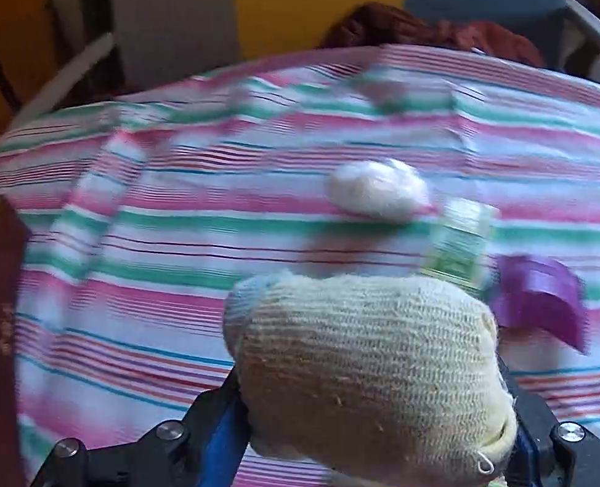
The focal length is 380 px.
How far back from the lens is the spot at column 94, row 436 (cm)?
17.9 centimeters.

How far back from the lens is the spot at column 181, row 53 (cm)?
86.0 centimeters.

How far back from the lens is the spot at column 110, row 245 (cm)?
26.5 centimeters.

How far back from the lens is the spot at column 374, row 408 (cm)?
7.2 centimeters.

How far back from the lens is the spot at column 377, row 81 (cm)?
33.5 centimeters.

